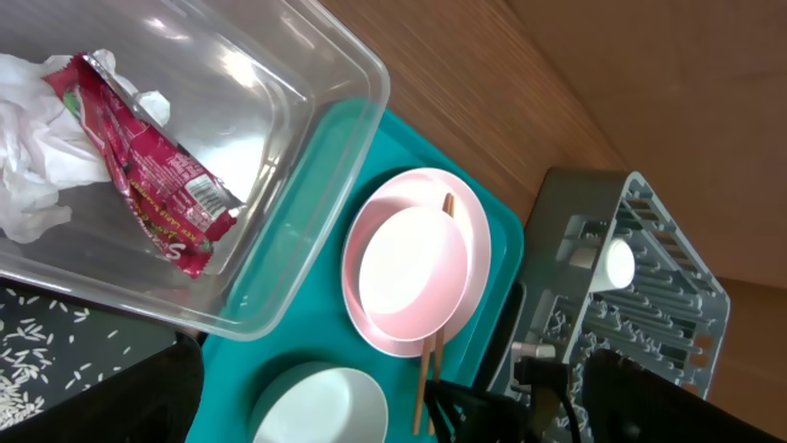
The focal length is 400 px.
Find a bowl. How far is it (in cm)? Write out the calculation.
Pixel: (413, 262)
Endpoints: (413, 207), (413, 340)
Size in the image = 340 - 207 = 133 px
True size ≈ 12.6 cm
Depth = focal length × true size / size in the image = 400 × 12.6 / 133 = 37.9 cm
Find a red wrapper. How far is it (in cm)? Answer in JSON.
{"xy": [176, 195], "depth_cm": 26.2}
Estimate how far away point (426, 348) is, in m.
0.40
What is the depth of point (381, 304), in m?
0.38
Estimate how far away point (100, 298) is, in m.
0.19
